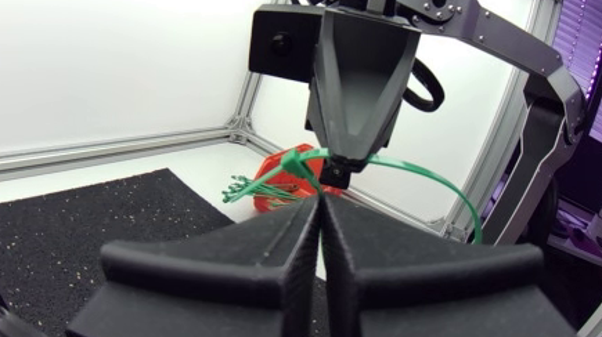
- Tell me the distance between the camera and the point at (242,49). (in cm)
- 87.3 centimeters
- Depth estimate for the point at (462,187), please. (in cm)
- 72.7 centimeters
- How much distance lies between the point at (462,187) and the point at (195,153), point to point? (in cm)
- 70.5 centimeters
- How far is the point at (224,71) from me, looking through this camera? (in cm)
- 85.9 centimeters
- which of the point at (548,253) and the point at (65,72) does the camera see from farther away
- The point at (548,253)
